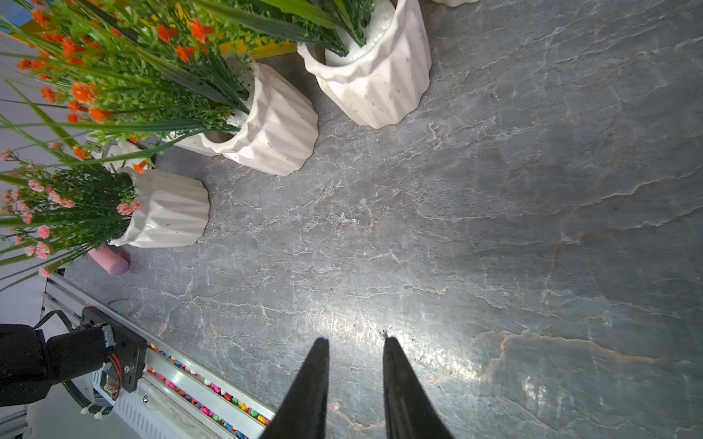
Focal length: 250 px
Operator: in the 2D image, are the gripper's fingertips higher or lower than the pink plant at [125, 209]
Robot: In the 2D image, the gripper's fingertips appear lower than the pink plant at [125, 209].
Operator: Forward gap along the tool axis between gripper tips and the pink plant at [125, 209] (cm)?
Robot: Only counting the approach direction, the pink plant at [125, 209] is forward of the fingertip plane by 14.4 centimeters.
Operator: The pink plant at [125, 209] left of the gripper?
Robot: yes
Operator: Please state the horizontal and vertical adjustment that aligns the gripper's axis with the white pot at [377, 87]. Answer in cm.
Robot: To center the white pot at [377, 87] on the tool axis, the gripper moves 1.6 centimeters right and 8.4 centimeters up.
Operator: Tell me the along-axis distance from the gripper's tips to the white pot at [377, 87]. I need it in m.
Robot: The approach-axis offset between the TCP and the white pot at [377, 87] is 0.133 meters.
